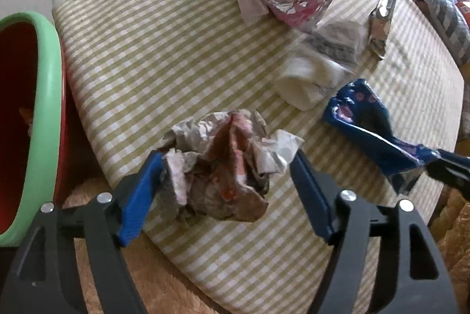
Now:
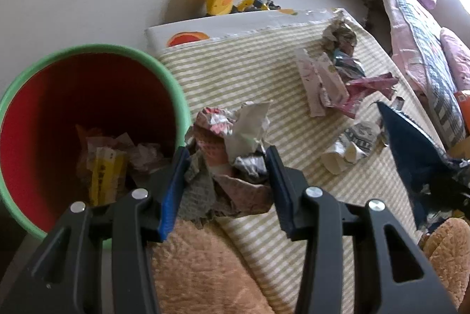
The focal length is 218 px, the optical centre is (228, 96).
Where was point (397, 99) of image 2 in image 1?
out of view
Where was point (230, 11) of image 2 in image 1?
out of view
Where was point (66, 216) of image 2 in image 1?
on the gripper
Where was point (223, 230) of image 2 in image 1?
hidden
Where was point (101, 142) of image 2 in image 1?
hidden
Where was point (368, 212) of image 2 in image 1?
on the gripper
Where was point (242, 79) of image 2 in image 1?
out of view
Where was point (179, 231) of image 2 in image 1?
hidden
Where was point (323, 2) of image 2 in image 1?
out of view
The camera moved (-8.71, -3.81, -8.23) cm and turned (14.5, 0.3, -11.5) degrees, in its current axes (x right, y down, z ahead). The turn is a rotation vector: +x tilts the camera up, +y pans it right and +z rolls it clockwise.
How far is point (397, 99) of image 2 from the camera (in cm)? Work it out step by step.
Match in image 1: out of view, so can't triangulate
Depth: about 29.7 cm
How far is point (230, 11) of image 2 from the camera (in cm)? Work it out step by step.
Match in image 1: out of view, so can't triangulate
Depth: about 82.9 cm
